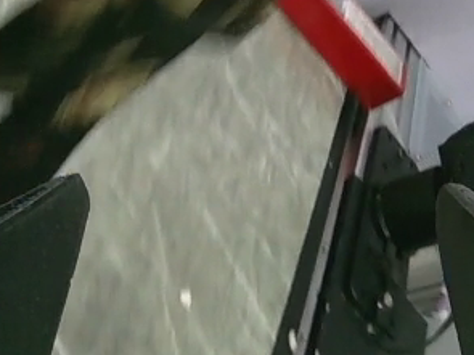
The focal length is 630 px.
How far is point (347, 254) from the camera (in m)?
0.478
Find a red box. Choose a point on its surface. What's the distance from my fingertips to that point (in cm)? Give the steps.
Where the fingertips would meet: at (257, 196), depth ~ 14.9 cm
Red box: at (333, 21), depth ~ 55.3 cm
Forward = object depth - fingertip depth = 55.3 - 14.9 = 40.4 cm
Right of the fingertips ~ 5.1 cm
Down from the fingertips ~ -10.5 cm
Distance = sqrt(forward**2 + right**2 + down**2) = sqrt(40.4**2 + 5.1**2 + (-10.5)**2) = 42.1 cm
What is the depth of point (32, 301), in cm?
12.0
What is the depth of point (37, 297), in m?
0.122
